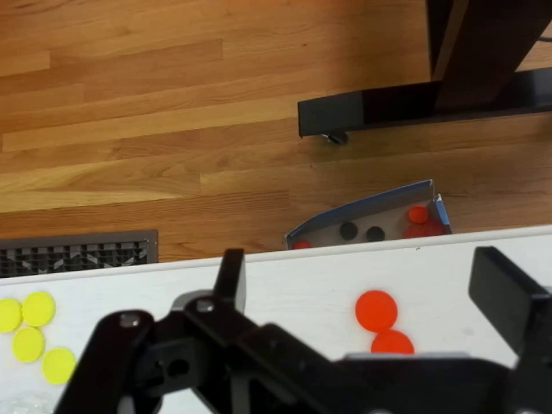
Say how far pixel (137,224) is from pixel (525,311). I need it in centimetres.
107.3 centimetres
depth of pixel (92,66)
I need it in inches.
46.6 inches
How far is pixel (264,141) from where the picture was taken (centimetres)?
102.9 centimetres
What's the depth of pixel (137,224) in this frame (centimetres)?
110.5 centimetres
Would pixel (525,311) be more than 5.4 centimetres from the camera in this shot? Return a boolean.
true
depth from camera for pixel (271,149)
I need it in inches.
40.2 inches
